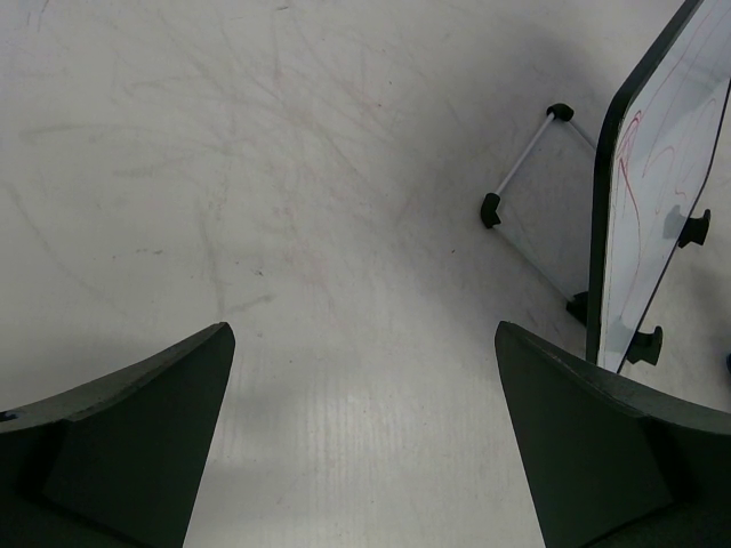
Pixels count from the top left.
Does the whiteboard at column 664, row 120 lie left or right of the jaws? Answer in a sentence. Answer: From the hand's current position, the whiteboard is to the right.
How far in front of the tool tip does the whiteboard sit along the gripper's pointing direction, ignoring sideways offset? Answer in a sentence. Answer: The approach-axis offset between the TCP and the whiteboard is 103mm.
